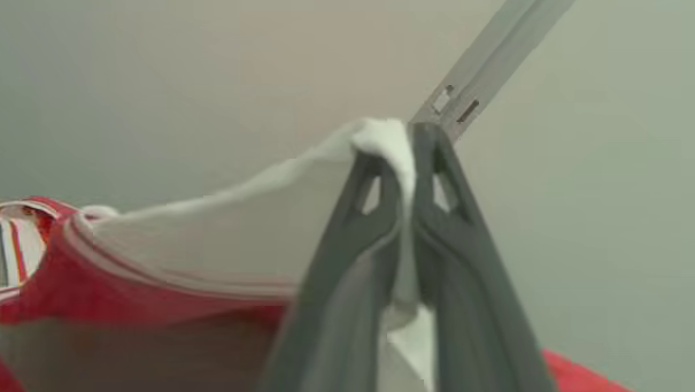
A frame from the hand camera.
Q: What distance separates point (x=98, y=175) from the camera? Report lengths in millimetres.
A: 567
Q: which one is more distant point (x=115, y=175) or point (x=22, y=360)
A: point (x=115, y=175)
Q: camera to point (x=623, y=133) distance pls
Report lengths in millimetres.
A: 616
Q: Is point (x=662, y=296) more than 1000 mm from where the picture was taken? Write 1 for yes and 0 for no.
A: 0
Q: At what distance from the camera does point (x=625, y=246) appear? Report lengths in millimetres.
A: 726
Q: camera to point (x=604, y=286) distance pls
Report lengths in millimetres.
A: 766
